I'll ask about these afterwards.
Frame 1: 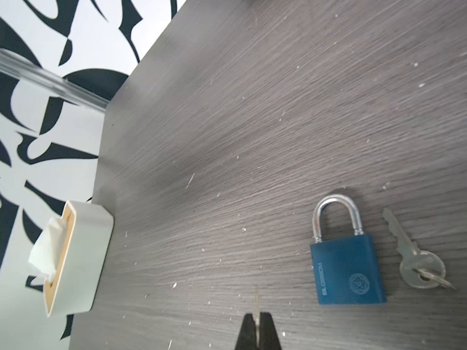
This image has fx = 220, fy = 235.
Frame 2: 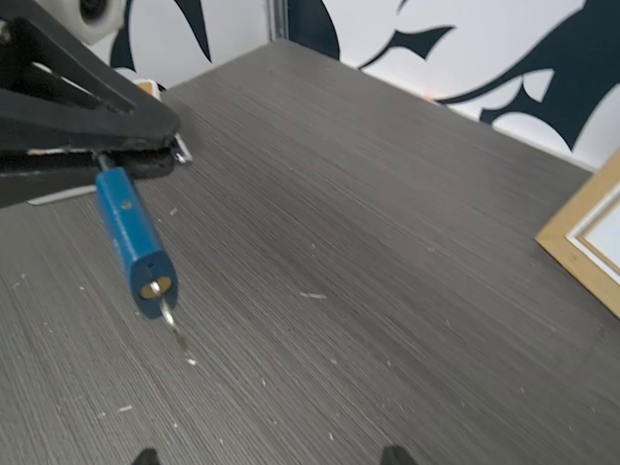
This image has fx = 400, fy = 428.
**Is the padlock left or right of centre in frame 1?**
Right.

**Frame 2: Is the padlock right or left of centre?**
Left.

